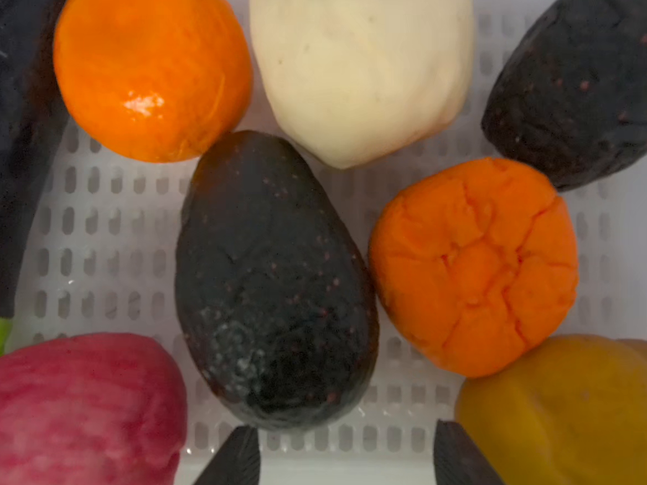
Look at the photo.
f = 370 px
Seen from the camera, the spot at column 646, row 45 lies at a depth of 10.2 centimeters.
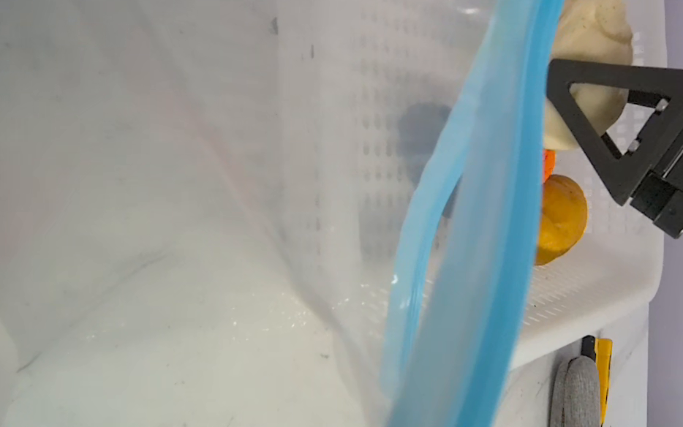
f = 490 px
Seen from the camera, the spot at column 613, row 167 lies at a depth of 23.0 centimeters.
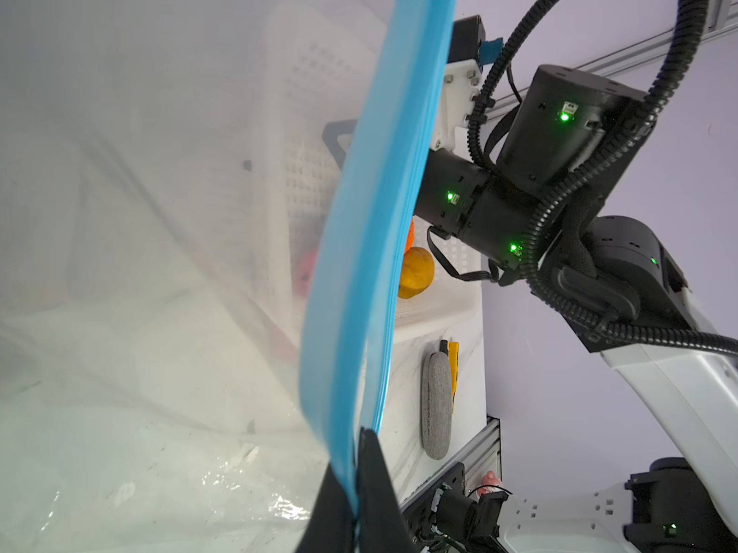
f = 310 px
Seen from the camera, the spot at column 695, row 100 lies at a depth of 56.2 centimeters.
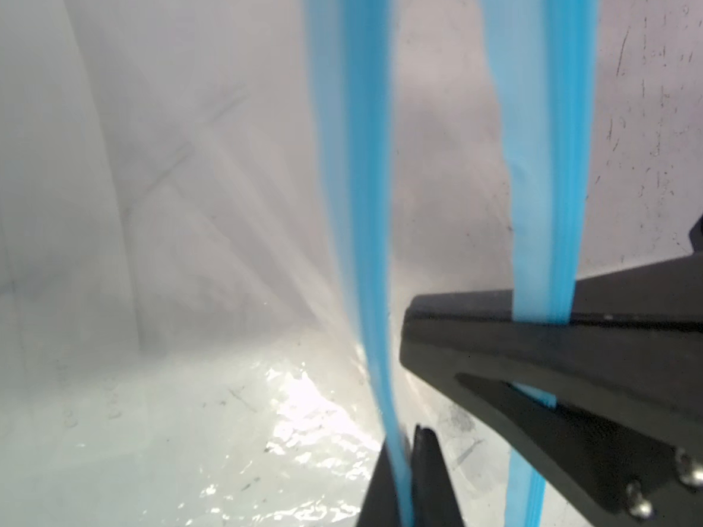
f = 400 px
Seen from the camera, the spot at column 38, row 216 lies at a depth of 13.5 centimeters.
